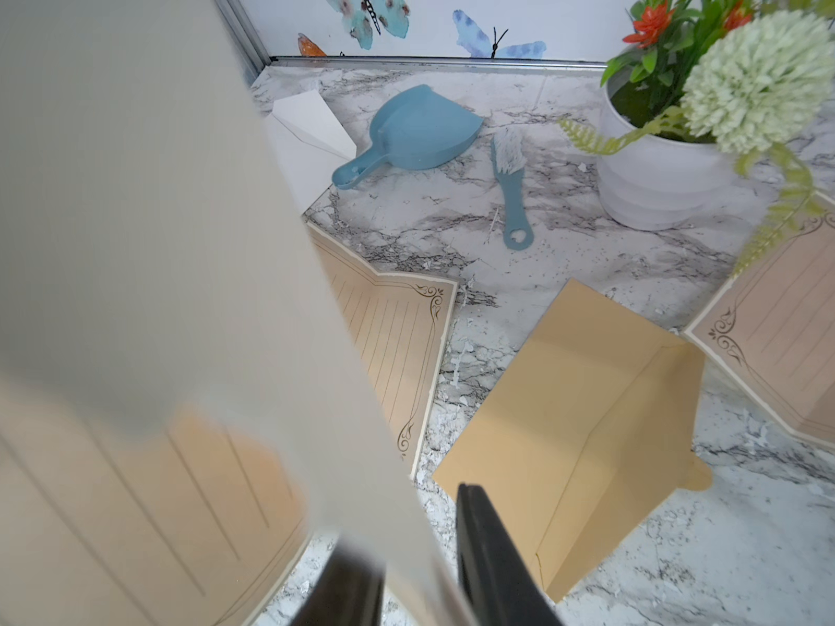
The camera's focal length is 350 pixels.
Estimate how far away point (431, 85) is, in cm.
52.3
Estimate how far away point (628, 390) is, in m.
0.294
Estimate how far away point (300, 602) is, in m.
0.286
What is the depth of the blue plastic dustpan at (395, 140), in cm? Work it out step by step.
True size: about 19.3 cm
Endpoints: (334, 171), (462, 107)
Size in the image = sqrt((462 - 334)^2 + (171 - 107)^2) = 143 px
Depth = focal length * true size / size in the image = 350 * 19.3 / 143 = 47.2 cm
